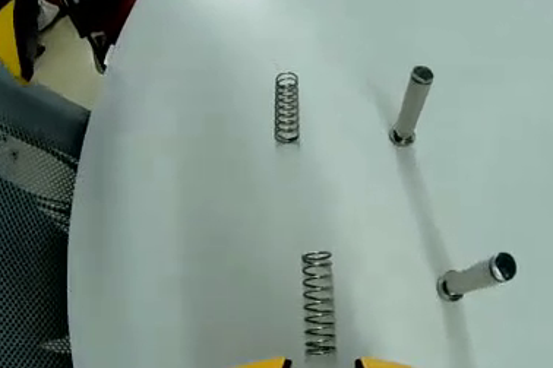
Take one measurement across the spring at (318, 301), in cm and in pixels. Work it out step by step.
Actual size ≈ 5.4 cm
Opposite edges: (316, 251), (321, 353)
Size in pixels = √((321 - 316)² + (353 - 251)²) = 102 px
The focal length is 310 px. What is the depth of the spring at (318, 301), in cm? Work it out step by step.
Distance = focal length × actual size / size in pixels = 310 × 5.4 / 102 = 16.4 cm
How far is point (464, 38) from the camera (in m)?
0.228
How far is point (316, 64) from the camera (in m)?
0.212
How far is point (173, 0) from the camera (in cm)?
26.6
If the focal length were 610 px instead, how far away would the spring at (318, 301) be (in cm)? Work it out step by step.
Distance = focal length × actual size / size in pixels = 610 × 5.4 / 102 = 32.3 cm
